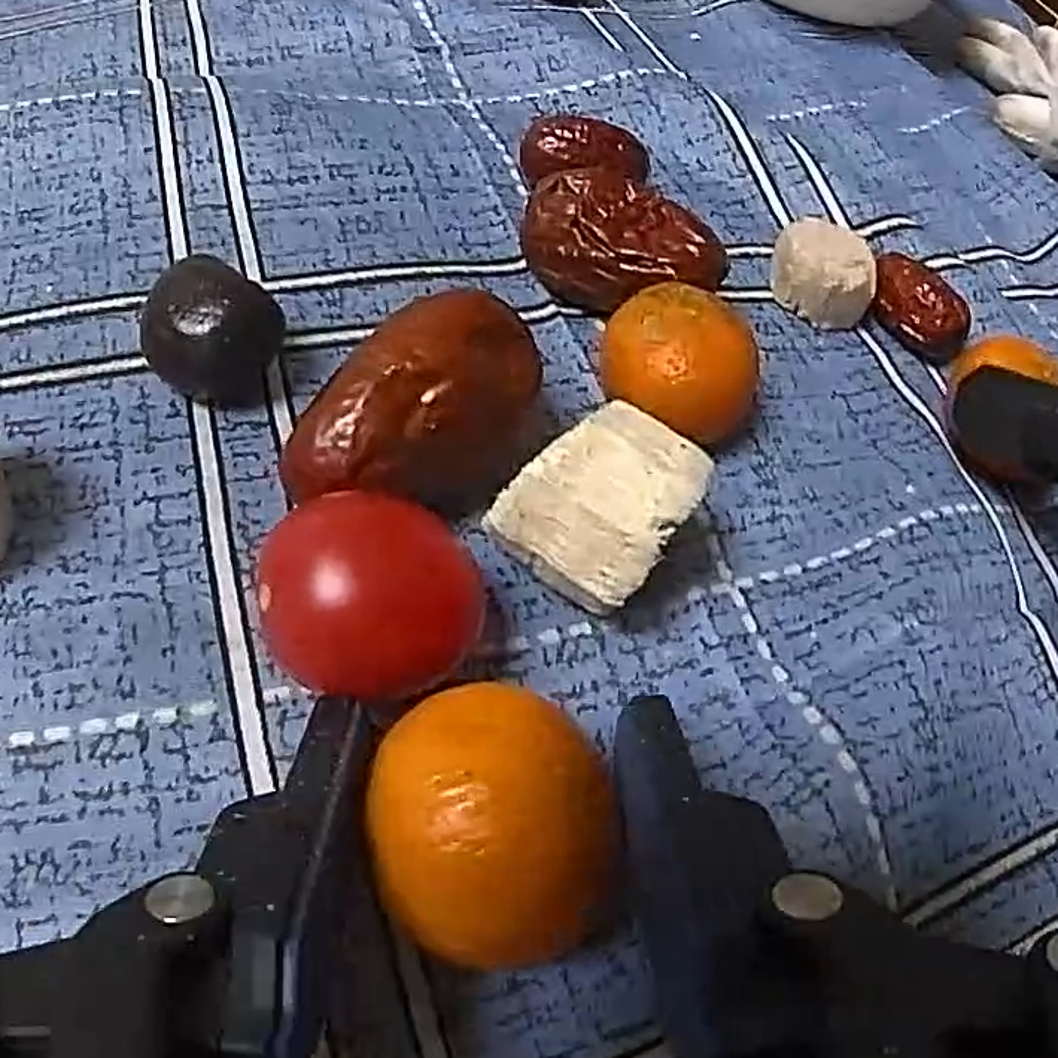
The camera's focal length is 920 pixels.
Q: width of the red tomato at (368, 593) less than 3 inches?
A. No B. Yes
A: B
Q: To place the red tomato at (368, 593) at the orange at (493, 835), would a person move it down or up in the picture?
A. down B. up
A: A
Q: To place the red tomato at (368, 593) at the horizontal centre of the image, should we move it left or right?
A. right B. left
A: A
